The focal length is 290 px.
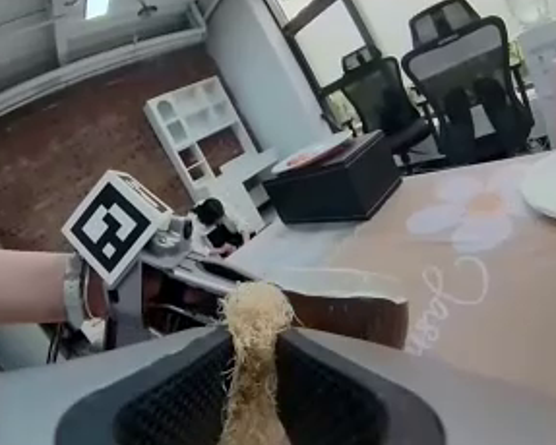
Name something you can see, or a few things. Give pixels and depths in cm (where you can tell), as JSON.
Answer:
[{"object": "cup", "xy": [326, 310]}, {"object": "scrubber", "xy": [252, 364], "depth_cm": 10.5}]

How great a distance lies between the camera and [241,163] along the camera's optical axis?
3.542 meters

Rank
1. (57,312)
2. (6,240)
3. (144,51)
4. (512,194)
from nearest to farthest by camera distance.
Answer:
(57,312) → (512,194) → (6,240) → (144,51)

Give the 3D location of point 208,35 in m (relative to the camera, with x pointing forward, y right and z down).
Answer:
(3.311, -0.908, -2.457)

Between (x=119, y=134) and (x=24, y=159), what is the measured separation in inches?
42.06

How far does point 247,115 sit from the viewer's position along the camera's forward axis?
3.680 meters

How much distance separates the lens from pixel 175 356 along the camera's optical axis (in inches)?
3.26

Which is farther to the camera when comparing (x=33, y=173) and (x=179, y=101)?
(x=179, y=101)

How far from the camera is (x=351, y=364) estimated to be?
0.080 meters

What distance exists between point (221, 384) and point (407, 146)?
2.181 m

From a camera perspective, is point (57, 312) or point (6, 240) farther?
point (6, 240)

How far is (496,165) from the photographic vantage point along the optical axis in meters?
0.349

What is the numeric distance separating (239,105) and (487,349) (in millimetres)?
3926

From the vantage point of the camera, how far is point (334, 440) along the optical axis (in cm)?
7.7

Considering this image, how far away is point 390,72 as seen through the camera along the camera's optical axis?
6.840 ft

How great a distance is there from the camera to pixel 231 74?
11.307ft

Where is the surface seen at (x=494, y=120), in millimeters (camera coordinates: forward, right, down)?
(1197, 1066, -465)

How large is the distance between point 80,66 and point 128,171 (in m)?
1.254
